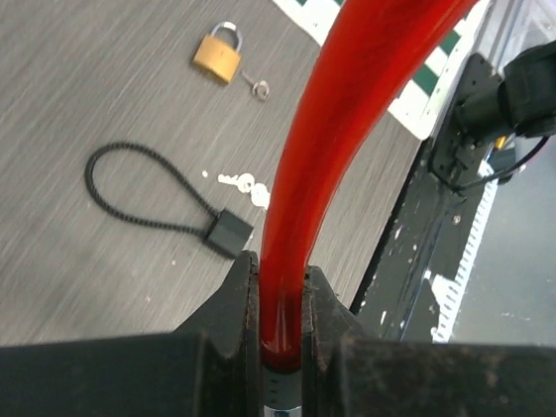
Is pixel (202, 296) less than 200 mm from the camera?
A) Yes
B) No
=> B) No
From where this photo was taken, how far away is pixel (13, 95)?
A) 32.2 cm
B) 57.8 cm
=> A) 32.2 cm
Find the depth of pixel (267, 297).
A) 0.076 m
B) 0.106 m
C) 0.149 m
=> B) 0.106 m
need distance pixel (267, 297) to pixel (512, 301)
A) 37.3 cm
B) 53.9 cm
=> B) 53.9 cm
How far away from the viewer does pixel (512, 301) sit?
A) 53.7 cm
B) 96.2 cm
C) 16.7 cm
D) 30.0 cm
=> A) 53.7 cm
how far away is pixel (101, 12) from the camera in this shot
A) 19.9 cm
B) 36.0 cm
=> B) 36.0 cm
